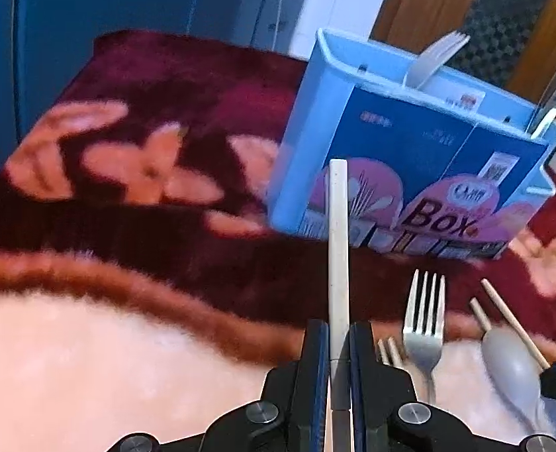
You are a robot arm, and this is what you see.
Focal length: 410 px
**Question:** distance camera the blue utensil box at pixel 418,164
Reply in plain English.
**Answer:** The range from the camera to the blue utensil box at pixel 418,164 is 204 mm.

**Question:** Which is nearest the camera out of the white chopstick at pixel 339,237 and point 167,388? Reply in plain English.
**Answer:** Comparing the white chopstick at pixel 339,237 with point 167,388, the nearer to the camera is the white chopstick at pixel 339,237.

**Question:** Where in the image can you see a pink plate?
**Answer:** I don't see any pink plate in this image.

